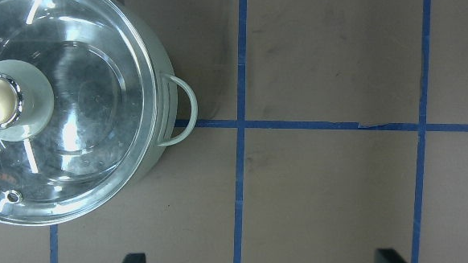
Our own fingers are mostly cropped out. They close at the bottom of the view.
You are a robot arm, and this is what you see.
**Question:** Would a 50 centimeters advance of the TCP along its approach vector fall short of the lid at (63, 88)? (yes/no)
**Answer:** No.

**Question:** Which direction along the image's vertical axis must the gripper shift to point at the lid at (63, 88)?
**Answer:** The answer is up.

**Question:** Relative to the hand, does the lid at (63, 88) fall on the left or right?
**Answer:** Left, I think.

